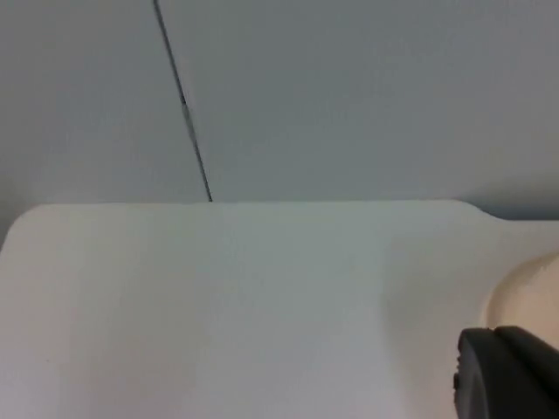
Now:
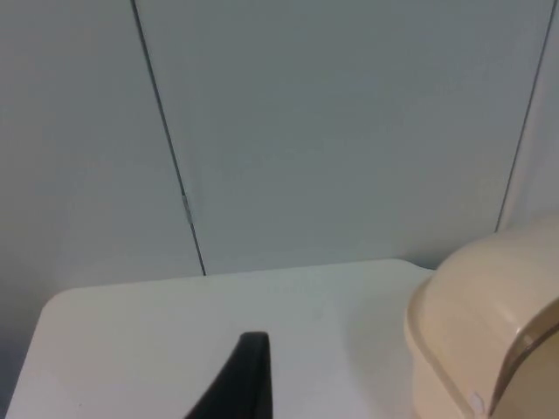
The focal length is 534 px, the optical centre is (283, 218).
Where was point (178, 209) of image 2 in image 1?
[175, 121]
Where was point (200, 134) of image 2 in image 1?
[205, 19]
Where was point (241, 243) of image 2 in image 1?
[259, 169]
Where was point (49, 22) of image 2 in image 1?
out of view
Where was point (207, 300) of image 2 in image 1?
[212, 235]
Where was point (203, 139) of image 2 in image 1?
[210, 26]
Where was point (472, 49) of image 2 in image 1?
out of view
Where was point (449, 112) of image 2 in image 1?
out of view
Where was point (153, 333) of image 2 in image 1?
[142, 272]
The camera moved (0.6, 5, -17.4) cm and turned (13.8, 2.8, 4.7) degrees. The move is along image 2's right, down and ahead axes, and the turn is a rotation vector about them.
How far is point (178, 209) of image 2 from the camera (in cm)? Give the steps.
Same point in image 1: (175, 121)
Lens distortion: small
Corrected for the turn = (175, 121) rotated by (-13.8, -2.8, -4.7) degrees = (147, 260)
Disparity in y = 260 - 209 = 51 px
Pixels from centre = 260 - 218 = 42 px
Depth = (focal length * move down - pixels from centre * move ahead) / disparity = (534 * 5 - 42 * (-17.4)) / 51 = (2670 - (-730.8)) / 51 = 3400.8 / 51 = 66.7 cm
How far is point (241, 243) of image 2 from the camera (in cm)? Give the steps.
Same point in image 1: (259, 169)
Lens distortion: small
Corrected for the turn = (259, 169) rotated by (-13.8, -2.8, -4.7) degrees = (234, 302)
Disparity in y = 302 - 243 = 59 px
Pixels from centre = 302 - 218 = 84 px
Depth = (focal length * move down - pixels from centre * move ahead) / disparity = (534 * 5 - 84 * (-17.4)) / 59 = (2670 - (-1461.6)) / 59 = 4131.6 / 59 = 70.0 cm
